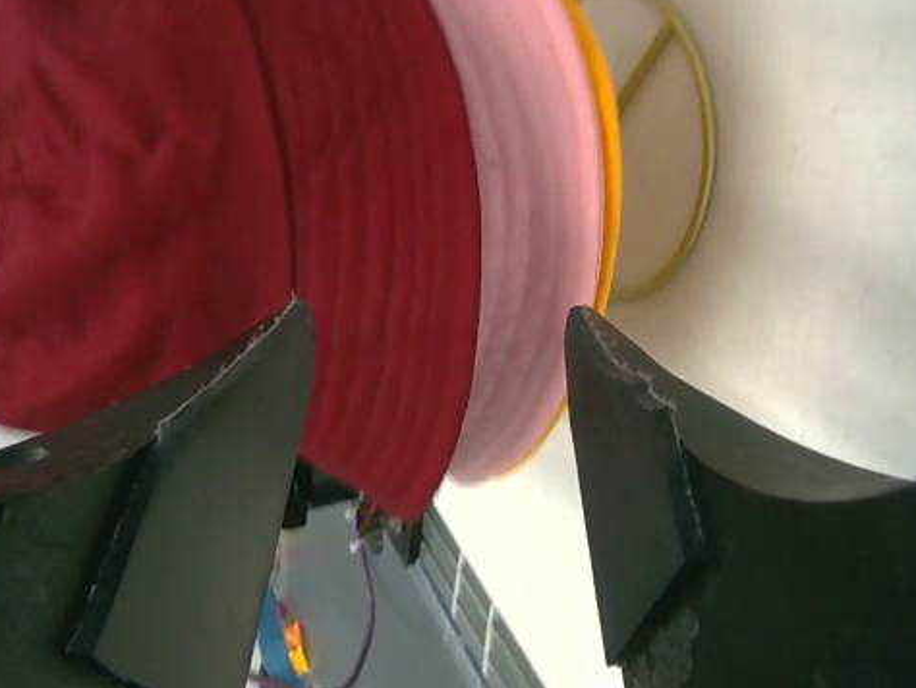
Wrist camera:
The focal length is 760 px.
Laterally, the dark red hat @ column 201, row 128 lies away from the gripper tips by sixty-three millimetres left.
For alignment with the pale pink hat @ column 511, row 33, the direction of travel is right.
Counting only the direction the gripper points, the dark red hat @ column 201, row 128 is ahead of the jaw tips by sixty-three millimetres.
